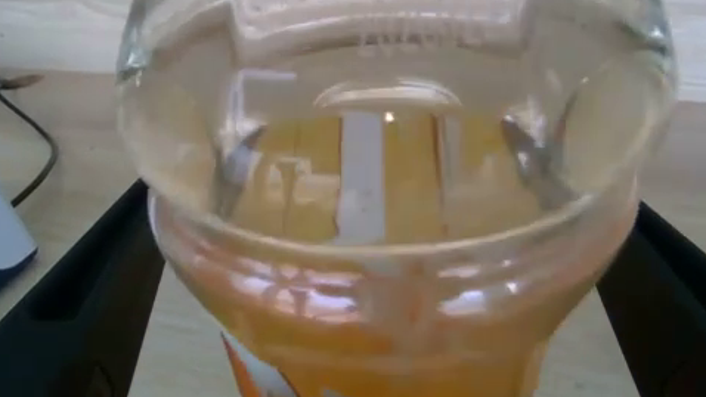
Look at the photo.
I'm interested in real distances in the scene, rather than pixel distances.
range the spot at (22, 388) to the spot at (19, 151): 0.458 m
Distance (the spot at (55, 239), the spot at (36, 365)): 0.290 m
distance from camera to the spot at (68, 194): 0.359 m
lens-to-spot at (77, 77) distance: 0.555 m
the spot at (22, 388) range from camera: 0.062 m
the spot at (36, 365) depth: 0.065 m
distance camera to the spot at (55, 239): 0.312 m
